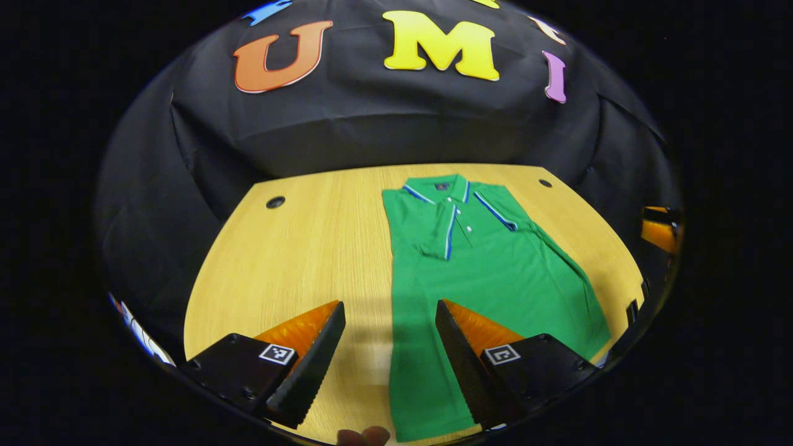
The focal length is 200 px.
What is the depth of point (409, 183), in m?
0.462
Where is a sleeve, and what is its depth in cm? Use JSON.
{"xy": [419, 220], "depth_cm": 35.9}
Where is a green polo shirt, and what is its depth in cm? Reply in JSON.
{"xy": [477, 257], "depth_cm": 28.7}
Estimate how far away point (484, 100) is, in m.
0.421
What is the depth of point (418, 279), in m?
0.261
